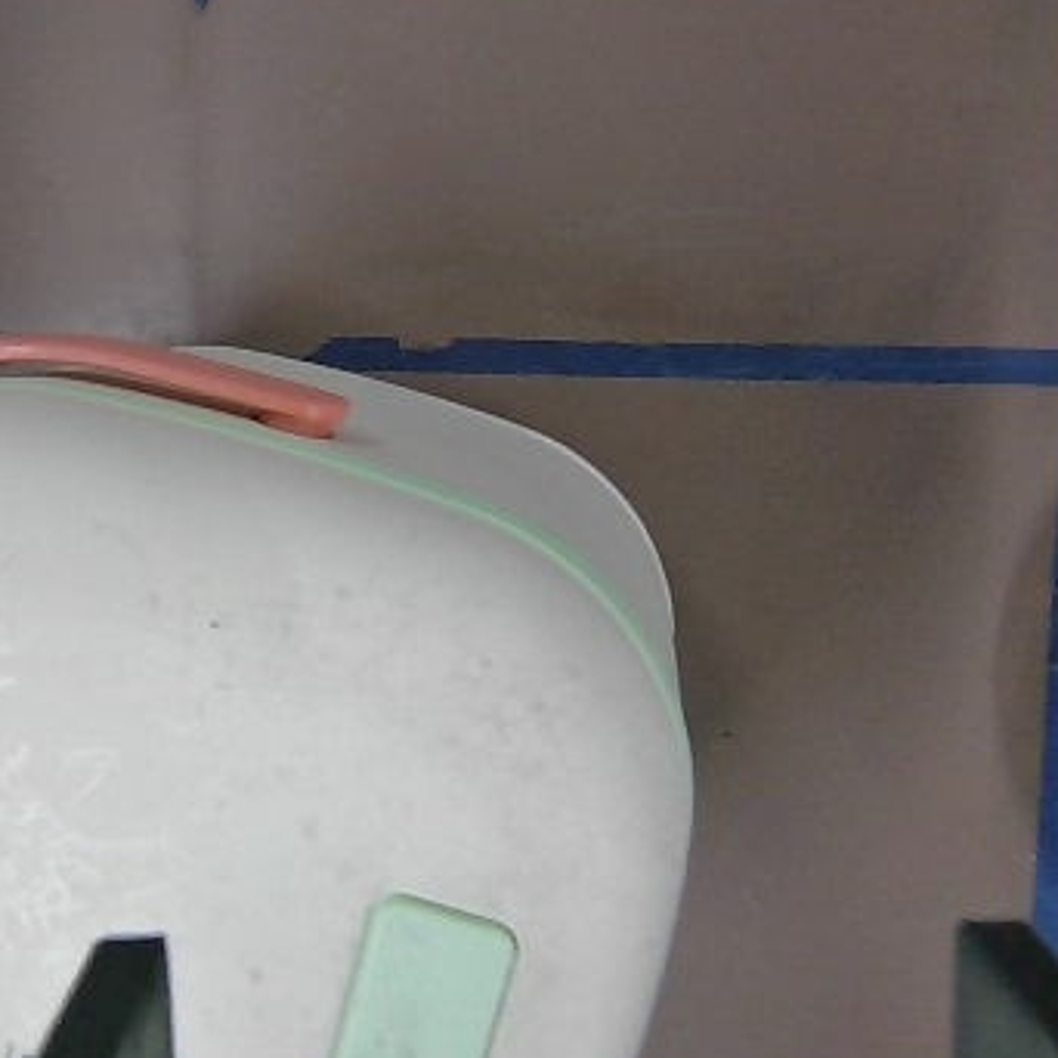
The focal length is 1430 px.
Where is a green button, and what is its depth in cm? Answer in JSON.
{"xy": [425, 997], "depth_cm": 24.4}
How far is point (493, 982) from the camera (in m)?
0.242
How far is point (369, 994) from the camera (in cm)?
24.5
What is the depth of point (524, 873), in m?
0.241
